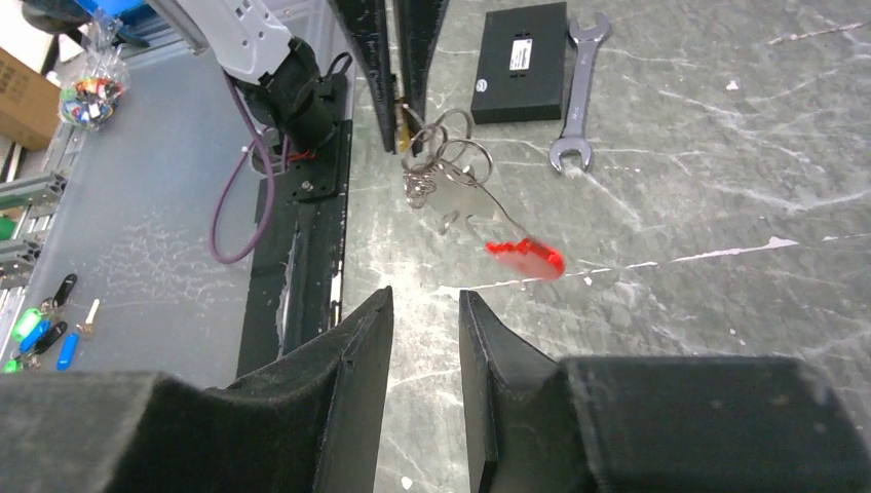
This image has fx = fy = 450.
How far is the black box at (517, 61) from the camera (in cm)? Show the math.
Real size ≈ 9.9 cm
Opposite edges: (480, 59), (563, 65)
Size in the image = √((563 - 480)² + (65 - 59)²) = 83 px
Depth = focal length × real size / size in the image = 450 × 9.9 / 83 = 53.7 cm
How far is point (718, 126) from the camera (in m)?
0.44
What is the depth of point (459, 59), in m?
0.58
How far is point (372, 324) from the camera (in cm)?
11.1
